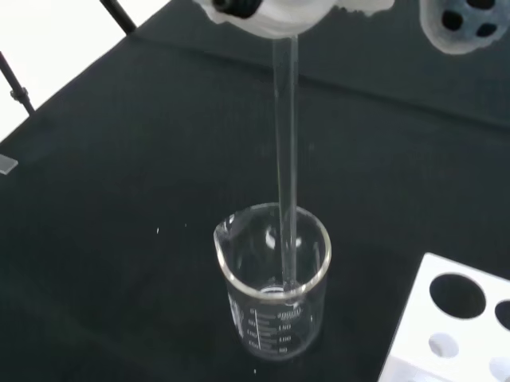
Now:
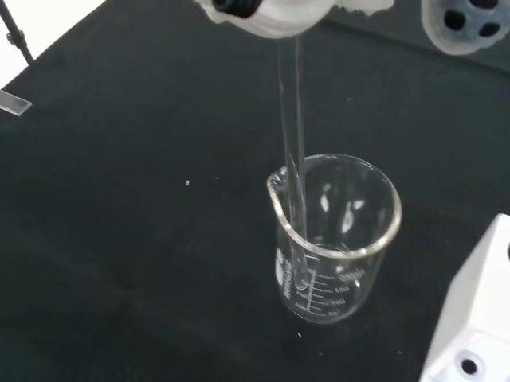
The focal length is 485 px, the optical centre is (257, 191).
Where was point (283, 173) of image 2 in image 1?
[230, 222]
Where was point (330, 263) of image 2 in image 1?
[266, 304]
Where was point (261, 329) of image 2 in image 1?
[219, 368]
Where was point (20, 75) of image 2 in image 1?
[8, 135]
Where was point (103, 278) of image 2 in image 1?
[74, 323]
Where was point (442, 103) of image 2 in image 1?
[397, 147]
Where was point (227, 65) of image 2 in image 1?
[199, 119]
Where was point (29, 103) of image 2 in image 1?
[16, 162]
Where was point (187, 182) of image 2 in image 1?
[157, 230]
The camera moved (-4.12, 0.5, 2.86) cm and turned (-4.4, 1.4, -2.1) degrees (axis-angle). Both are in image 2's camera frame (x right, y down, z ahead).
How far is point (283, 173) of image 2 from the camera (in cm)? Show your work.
In image 1: (230, 222)
Lens distortion: small
Corrected for the turn = (230, 222) rotated by (4.4, -1.4, 2.1) degrees = (218, 184)
Shift in x = 218 - 283 = -65 px
Pixels from centre = 218 - 257 = -39 px
Depth = (focal length × move right - pixels from centre × move ahead) / shift = (485 × (-4.12) - (-39) × 2.86) / (-65) = (-1998.2 - (-111.54)) / (-65) = -1886.66 / (-65) = 29.0 cm
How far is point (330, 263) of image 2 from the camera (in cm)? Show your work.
In image 1: (266, 304)
Lens distortion: small
Corrected for the turn = (266, 304) rotated by (4.4, -1.4, 2.1) degrees = (251, 265)
Shift in x = 251 - 330 = -79 px
Pixels from centre = 251 - 257 = -6 px
Depth = (focal length × move right - pixels from centre × move ahead) / shift = (485 × (-4.12) - (-6) × 2.86) / (-79) = (-1998.2 - (-17.16)) / (-79) = -1981.04 / (-79) = 25.1 cm
